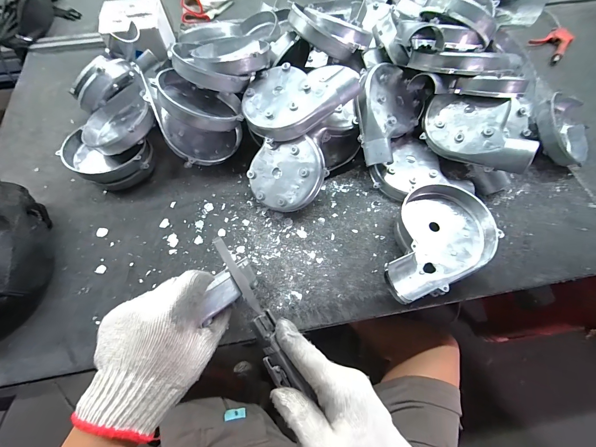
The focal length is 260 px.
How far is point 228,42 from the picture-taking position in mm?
522

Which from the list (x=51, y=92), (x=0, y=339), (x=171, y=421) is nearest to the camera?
(x=0, y=339)

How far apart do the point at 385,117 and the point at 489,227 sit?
253 mm

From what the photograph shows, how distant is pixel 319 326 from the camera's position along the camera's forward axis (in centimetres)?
42.5

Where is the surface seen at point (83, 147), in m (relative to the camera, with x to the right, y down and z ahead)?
(-0.411, -0.145, 0.502)

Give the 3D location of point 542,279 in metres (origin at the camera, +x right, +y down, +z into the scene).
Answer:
(0.409, 0.093, 0.439)

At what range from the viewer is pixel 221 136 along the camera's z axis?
1.760 feet

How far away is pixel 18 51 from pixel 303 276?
2.845ft

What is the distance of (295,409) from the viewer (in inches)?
9.37

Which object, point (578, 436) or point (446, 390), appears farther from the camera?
point (578, 436)

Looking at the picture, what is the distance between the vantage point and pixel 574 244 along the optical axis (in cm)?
45.6

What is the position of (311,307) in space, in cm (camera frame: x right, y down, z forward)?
(2.3, 14.0, 43.5)

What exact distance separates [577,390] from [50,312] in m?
1.32

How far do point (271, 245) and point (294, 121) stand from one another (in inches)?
8.50

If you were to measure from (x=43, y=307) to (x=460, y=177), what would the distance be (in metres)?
0.79

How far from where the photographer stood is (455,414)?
1.549 feet

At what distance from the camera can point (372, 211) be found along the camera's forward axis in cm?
50.8

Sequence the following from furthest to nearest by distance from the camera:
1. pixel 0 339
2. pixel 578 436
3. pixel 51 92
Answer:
pixel 578 436 > pixel 51 92 > pixel 0 339

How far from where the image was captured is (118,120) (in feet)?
1.74

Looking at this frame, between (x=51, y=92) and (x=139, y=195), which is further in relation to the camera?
(x=51, y=92)

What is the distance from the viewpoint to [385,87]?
481mm

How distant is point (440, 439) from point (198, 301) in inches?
18.96

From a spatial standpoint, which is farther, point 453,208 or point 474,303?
point 474,303
